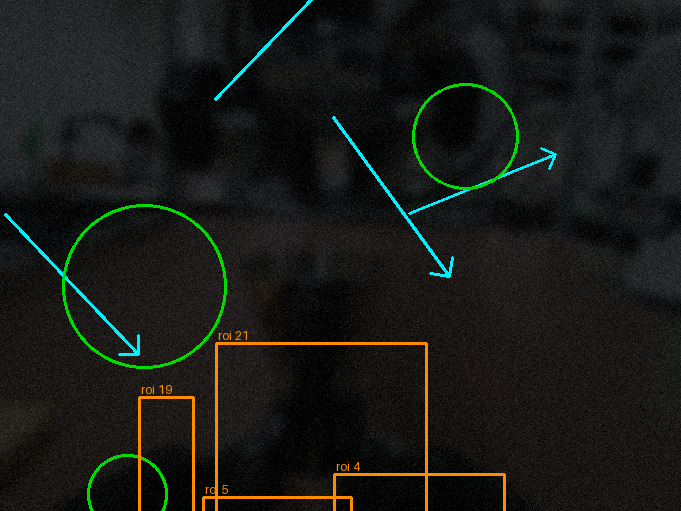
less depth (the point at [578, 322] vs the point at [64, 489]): the point at [64, 489]
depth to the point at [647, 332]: 47.8 centimetres
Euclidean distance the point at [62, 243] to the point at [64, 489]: 66.7 centimetres
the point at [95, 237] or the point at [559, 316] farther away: the point at [95, 237]
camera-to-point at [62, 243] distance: 74.4 centimetres
